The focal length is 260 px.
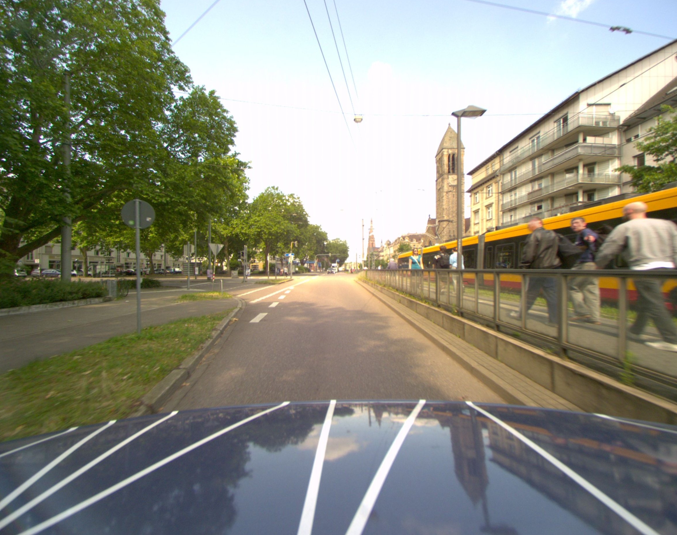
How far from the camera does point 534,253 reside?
422 centimetres

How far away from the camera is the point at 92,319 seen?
7611 millimetres

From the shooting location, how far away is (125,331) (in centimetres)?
655

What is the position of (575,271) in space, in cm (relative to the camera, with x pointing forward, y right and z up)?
(405, 355, -6)

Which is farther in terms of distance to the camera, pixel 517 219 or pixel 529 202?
pixel 517 219

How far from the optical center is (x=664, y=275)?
118 inches

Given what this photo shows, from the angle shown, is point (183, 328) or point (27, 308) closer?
point (183, 328)

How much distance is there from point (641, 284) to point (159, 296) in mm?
17525

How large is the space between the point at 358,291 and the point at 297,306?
265 inches

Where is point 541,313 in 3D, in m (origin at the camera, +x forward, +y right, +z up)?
(4.35, 3.29, -0.75)

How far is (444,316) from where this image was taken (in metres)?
6.12

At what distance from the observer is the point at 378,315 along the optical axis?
8886 mm

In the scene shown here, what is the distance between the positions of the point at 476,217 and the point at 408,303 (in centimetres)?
4496

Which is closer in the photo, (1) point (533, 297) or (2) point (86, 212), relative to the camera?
(1) point (533, 297)

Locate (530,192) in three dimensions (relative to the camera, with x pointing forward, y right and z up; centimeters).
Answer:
(3292, 2341, 915)

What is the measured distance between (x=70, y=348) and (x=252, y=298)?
9396mm

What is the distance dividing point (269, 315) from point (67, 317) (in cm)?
600

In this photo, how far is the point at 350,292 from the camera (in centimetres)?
1698

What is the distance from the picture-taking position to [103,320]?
24.6ft

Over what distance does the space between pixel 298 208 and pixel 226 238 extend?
1455 cm

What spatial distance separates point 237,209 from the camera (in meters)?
50.9

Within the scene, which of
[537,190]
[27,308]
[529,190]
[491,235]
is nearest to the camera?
[27,308]

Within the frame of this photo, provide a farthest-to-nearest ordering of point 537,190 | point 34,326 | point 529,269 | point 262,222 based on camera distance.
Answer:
point 262,222, point 537,190, point 34,326, point 529,269
